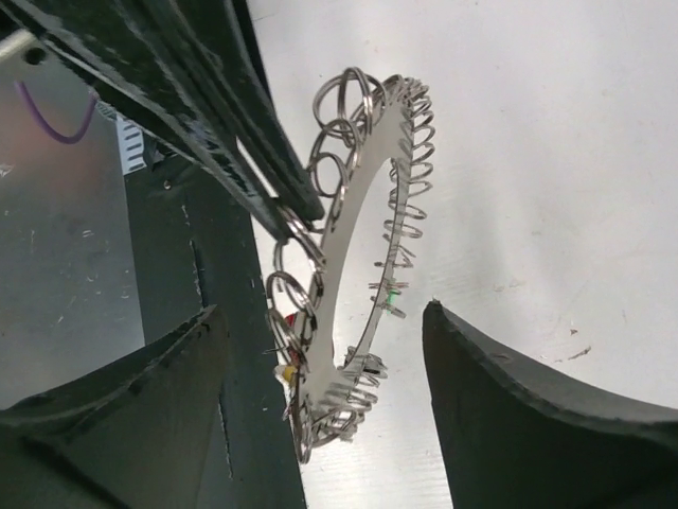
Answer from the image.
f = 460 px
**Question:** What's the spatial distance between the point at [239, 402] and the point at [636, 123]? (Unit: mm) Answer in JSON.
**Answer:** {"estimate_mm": 386}

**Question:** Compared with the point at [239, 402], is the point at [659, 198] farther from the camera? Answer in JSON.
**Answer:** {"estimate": false}

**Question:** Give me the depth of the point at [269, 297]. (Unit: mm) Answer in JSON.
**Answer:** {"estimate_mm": 378}

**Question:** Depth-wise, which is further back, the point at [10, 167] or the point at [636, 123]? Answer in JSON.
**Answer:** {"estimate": "point at [10, 167]"}

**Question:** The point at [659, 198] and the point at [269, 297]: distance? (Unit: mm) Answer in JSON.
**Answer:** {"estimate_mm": 304}

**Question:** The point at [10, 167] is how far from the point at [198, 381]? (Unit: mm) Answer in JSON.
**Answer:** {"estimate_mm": 513}

